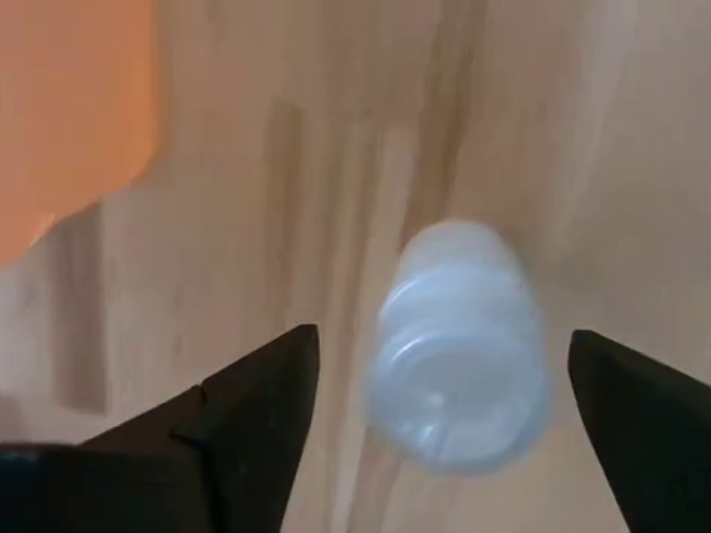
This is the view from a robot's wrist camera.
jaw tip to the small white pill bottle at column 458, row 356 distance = 2.9 centimeters.
